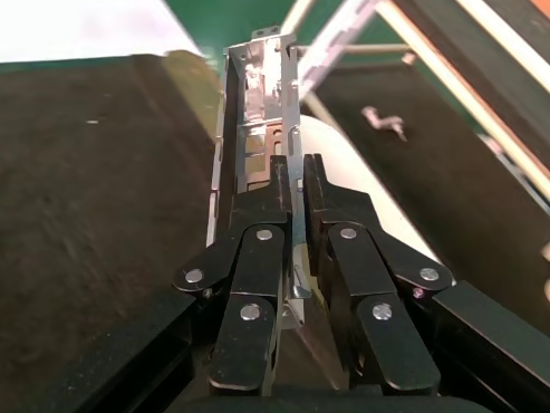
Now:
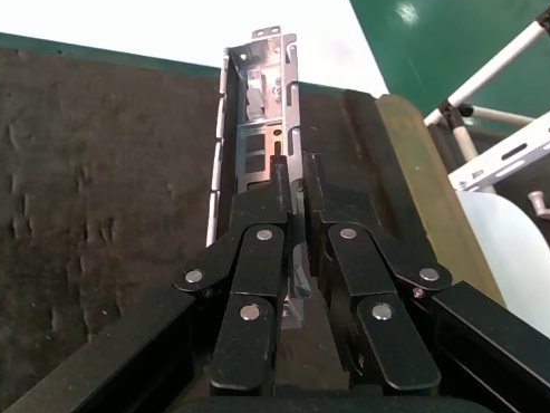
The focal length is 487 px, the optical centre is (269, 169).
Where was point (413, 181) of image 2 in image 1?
[207, 118]
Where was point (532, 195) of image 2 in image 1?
[365, 111]
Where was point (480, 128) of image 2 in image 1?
hidden
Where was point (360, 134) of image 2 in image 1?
[152, 90]
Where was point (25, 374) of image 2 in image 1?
out of view
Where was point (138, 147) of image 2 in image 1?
out of view
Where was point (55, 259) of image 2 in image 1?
out of view
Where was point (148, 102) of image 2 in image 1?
out of view
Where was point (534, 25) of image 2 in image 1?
out of view
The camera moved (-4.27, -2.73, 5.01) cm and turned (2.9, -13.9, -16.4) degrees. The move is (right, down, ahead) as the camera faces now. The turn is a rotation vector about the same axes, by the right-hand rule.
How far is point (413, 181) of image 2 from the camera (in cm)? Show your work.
Same point in image 1: (207, 118)
Lens distortion: small
Corrected for the turn = (207, 118) rotated by (-2.9, 13.9, 16.4) degrees = (338, 144)
Shift in x = 338 - 413 = -75 px
Pixels from centre = 338 - 269 = 69 px
Depth = (focal length · move right - pixels from centre · move ahead) / shift = (487 · (-4.27) - 69 · 5.01) / (-75) = (-2079.49 - 345.69) / (-75) = -2425.18 / (-75) = 32.3 cm
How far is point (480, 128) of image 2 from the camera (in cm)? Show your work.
Same point in image 1: hidden, so can't triangulate
Estimated depth ≈ 123.5 cm
